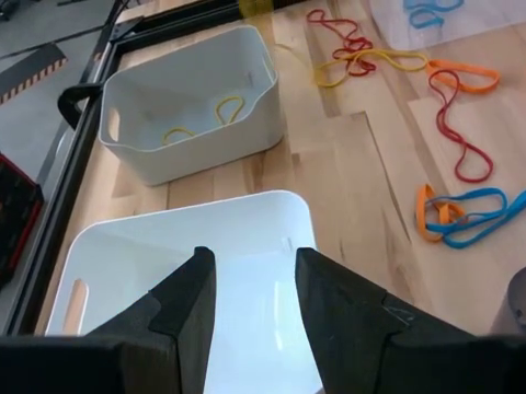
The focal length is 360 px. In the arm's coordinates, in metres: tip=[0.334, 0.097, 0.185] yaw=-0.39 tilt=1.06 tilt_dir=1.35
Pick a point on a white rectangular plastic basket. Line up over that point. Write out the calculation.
White rectangular plastic basket: pixel (249, 274)
Spot straight below the gripper: (321, 389)
Gap right in the image ≈ -0.046 m
Gap up in the image ≈ 0.094 m
Image right, in the arm's axes = (cos(yaw), sin(yaw)) = (cos(-0.39), sin(-0.39)) = (0.925, -0.380)
Image up, in the arm's axes = (-sin(yaw), cos(yaw)) = (0.380, 0.925)
Move = gap right · image right + gap up · image up = -0.046 · (0.925, -0.380) + 0.094 · (0.380, 0.925) = (-0.007, 0.104) m
Goal = tip + move = (0.334, 0.097) + (-0.007, 0.104) = (0.327, 0.201) m
Length of the move = √((-0.007)² + 0.104²) = 0.104 m
Lined up to begin with (within 0.02 m)? 0.104 ≥ 0.02, so no
